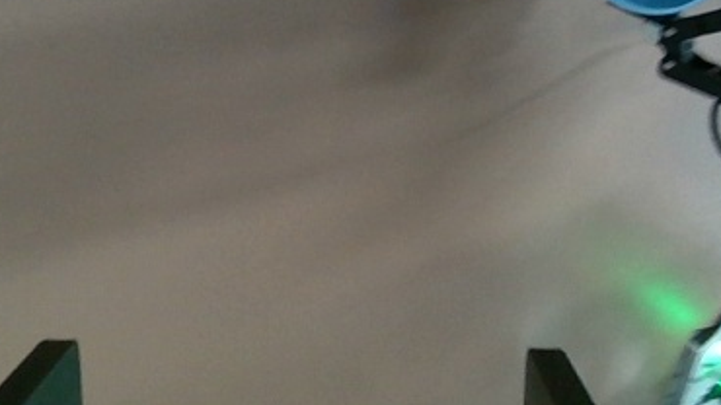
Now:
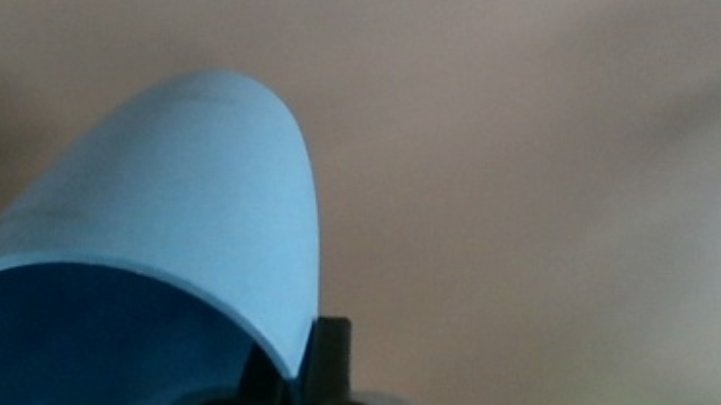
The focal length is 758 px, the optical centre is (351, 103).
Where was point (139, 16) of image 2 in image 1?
out of view
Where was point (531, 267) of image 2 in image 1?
[547, 27]
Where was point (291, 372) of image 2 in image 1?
on the gripper
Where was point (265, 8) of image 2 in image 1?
out of view
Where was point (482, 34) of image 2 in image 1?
out of view
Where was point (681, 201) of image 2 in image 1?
out of view
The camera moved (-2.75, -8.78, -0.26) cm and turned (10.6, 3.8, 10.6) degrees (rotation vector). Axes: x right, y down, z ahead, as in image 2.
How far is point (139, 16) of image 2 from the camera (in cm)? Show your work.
In image 1: out of view, so can't triangulate
Depth ≈ 29.5 cm
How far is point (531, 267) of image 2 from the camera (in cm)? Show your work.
In image 1: (547, 27)
Lens distortion: small
Corrected for the turn = (547, 27) rotated by (-10.6, -3.8, -10.6) degrees = (489, 137)
Disparity in y = 137 − 267 = -130 px
Pixels from centre = 137 − 103 = 34 px
Depth = (focal length × move down − pixels from centre × move ahead) / disparity = (758 × (-8.78) − 34 × (-0.26)) / (-130) = (-6655.24 − (-8.84)) / (-130) = -6646.4 / (-130) = 51.1 cm
